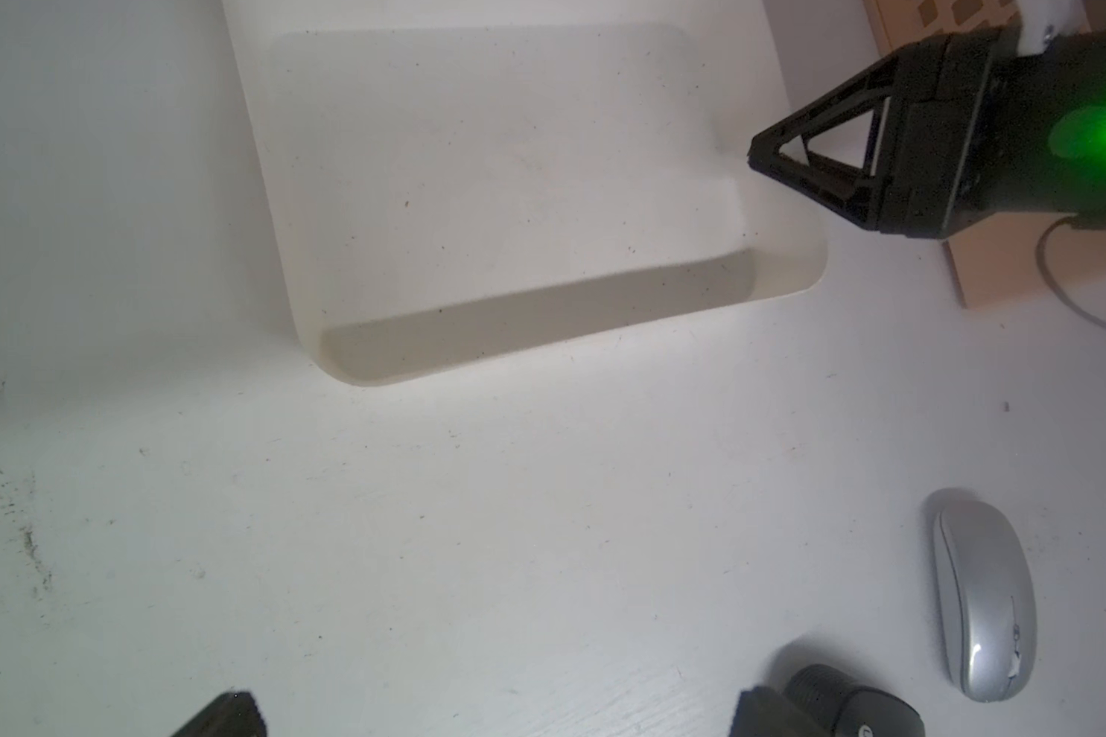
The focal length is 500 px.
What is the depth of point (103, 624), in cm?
20.2
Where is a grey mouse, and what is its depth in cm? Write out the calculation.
Pixel: (981, 570)
Opposite edges: (941, 605), (1033, 593)
Size in the image = sqrt((1033 - 941)^2 + (605 - 593)^2) = 93 px
Real size: about 5.5 cm
Depth = focal length * real size / size in the image = 500 * 5.5 / 93 = 29.6 cm
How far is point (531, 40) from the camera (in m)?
0.279
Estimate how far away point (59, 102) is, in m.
0.217
